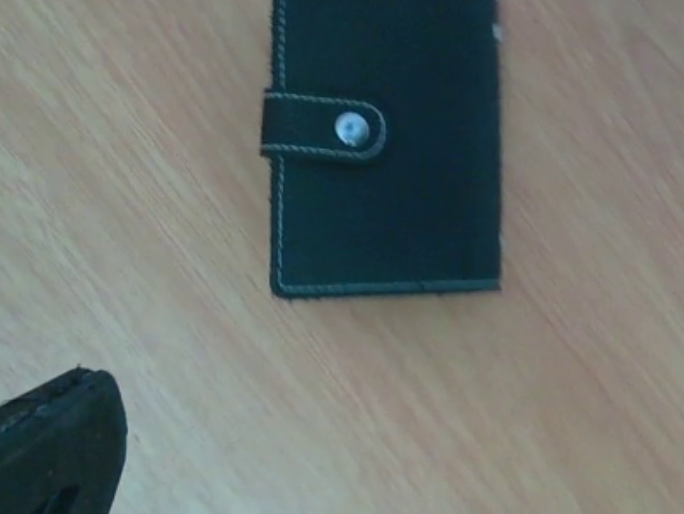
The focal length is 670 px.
**Question:** For this frame, decide whether the end effector is aligned with the card holder @ column 384, row 137 to within 0.95 centimeters.
**Answer:** No.

**Question:** Along the direction of approach, how far does the card holder @ column 384, row 137 lie ahead of the tips? Roughly is fine. Answer in a sentence.
**Answer:** The fingertips would draw even with the card holder @ column 384, row 137 after a forward move of 13 centimeters.

